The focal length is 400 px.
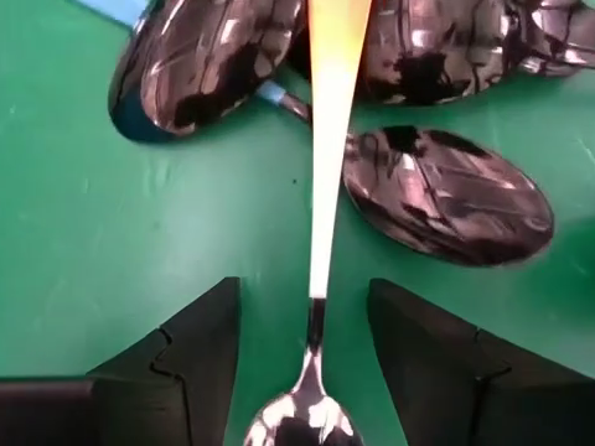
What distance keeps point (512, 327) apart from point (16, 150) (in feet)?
0.482

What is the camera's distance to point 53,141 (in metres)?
0.111

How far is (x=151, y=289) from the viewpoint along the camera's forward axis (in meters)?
0.106

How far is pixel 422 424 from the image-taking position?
0.079m

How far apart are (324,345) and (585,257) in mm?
77

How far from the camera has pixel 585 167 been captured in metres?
0.119

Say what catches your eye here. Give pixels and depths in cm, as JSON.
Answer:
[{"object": "orange-handled spoon", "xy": [325, 186], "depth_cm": 10.6}]

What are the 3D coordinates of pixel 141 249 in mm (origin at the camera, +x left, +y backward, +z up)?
(43, -108, -7)

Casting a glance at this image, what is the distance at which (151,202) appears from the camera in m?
0.110

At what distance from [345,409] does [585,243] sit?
0.081m

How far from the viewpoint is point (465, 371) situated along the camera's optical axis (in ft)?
0.213

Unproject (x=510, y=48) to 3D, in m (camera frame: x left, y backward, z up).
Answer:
(-0.055, -0.109, 0.046)

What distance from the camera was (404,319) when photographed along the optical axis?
3.36 inches

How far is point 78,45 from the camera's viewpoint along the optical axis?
0.116 meters

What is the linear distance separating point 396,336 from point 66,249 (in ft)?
0.292
